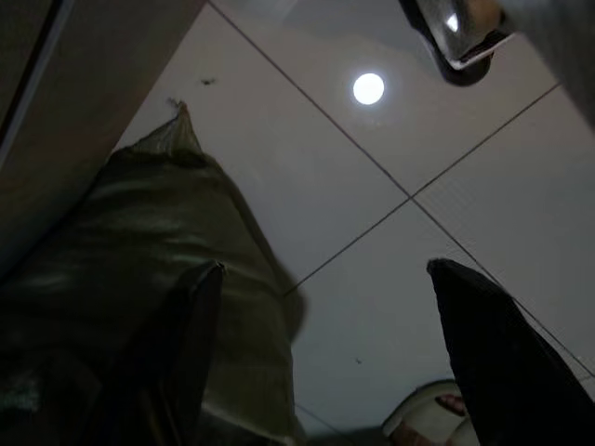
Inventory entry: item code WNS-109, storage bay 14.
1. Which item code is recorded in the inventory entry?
The recorded item code is WNS-109.
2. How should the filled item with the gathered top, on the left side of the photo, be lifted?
It should be gripped securely and supported from below, as its contents may be heavy and may shift.
3. How far is the spot at pixel (190, 122) from where the picture was taken in cm?
Approximately 57.5 cm
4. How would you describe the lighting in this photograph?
The scene is dimly lit, with deep shadows over much of the left side.
5. What is the depth value of the tiled floor at (371, 232) in cm?
Approximately 65.9 cm
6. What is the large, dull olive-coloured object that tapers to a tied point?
A filled sack
